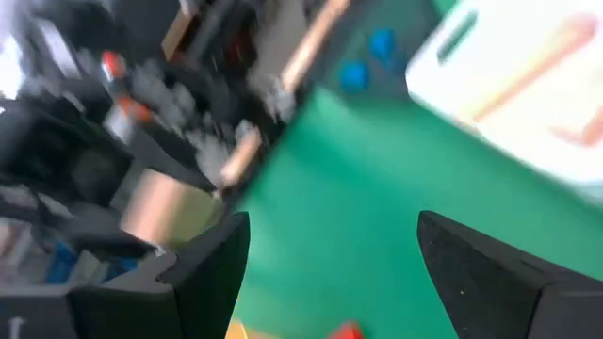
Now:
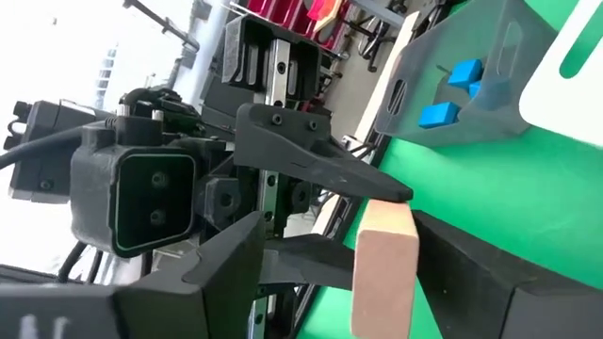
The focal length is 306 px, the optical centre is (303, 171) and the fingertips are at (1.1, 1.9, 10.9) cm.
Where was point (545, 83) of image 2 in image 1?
[426, 63]
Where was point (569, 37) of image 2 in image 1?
[445, 30]
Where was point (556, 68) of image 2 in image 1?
[435, 53]
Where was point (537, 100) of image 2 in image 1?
[421, 76]
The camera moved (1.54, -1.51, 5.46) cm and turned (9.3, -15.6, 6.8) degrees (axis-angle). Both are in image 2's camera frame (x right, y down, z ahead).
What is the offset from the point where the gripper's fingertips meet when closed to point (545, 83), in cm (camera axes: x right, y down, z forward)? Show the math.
Same point in image 1: (426, 63)
Lens distortion: small
With the camera's turn undone = (426, 63) rotated by (-9.3, 15.6, -6.8) degrees = (514, 84)
Shift in x = 514 - 545 = -31 px
Pixels from centre = 514 - 303 = 211 px
Depth = (focal length * move right - pixels from centre * move ahead) / shift = (306 * 1.54 - 211 * 5.46) / (-31) = (471.24 - 1152.06) / (-31) = -680.82 / (-31) = 22.0 cm
Right of the camera ≈ 17.7 cm
Down from the camera ≈ -6.4 cm
Offset = (right, down, depth) - fingertips = (17.7, -6.4, 22.0) - (1.1, 1.9, 10.9) = (16.6, -8.3, 11.1) cm
Is that point where the fingertips would close? no
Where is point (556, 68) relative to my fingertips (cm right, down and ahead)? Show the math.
Same point in image 1: (435, 53)
Lens distortion: small
With the camera's turn undone = (435, 53) rotated by (-9.3, 15.6, -6.8) degrees = (523, 72)
Shift in x = 523 - 556 = -33 px
Pixels from centre = 523 - 303 = 220 px
Depth = (focal length * move right - pixels from centre * move ahead) / shift = (306 * 1.54 - 220 * 5.46) / (-33) = (471.24 - 1201.2) / (-33) = -729.96 / (-33) = 22.1 cm
Right of the camera ≈ 18.6 cm
Down from the camera ≈ -7.6 cm
Offset = (right, down, depth) - fingertips = (18.6, -7.6, 22.1) - (1.1, 1.9, 10.9) = (17.5, -9.5, 11.2) cm
Is that point where the fingertips would close? no
